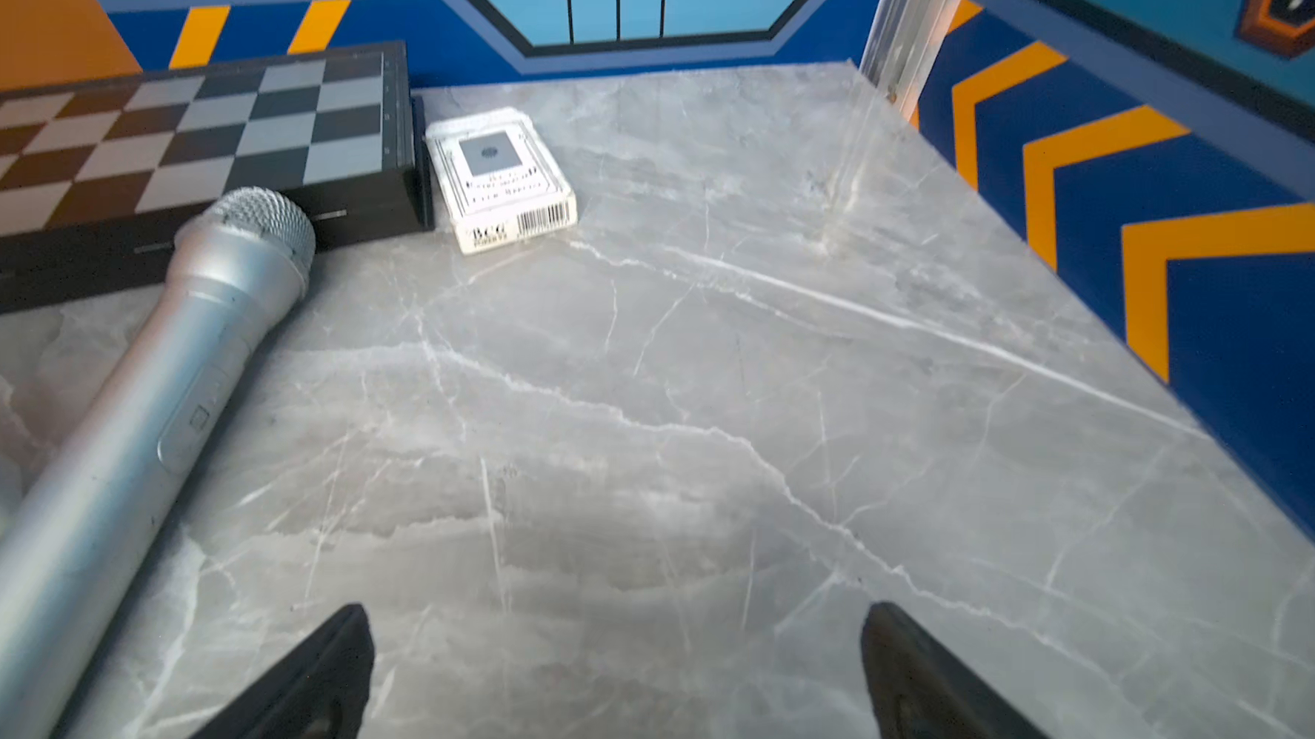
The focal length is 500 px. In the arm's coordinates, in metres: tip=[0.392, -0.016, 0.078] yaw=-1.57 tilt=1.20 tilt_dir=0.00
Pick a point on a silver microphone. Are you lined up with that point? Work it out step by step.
Silver microphone: pixel (51, 583)
Going straight down, the gripper lands at: (621, 698)
Gap right in the picture: about -0.151 m
Gap up in the picture: about 0.017 m
Picture right, in the arm's axes = (cos(yaw), sin(yaw)) = (cos(-1.57), sin(-1.57)) = (0.001, -1.000)
Picture up, in the arm's axes = (-sin(yaw), cos(yaw)) = (1.000, 0.001)
Move = gap right * picture right + gap up * picture up = -0.151 * (0.001, -1.000) + 0.017 * (1.000, 0.001) = (0.017, 0.151) m
New position = tip + move = (0.392, -0.016) + (0.017, 0.151) = (0.409, 0.135) m
Distance to move = sqrt(0.017^2 + 0.151^2) = 0.152 m
Lined up (within 0.02 m)? 0.152 >= 0.02, so no
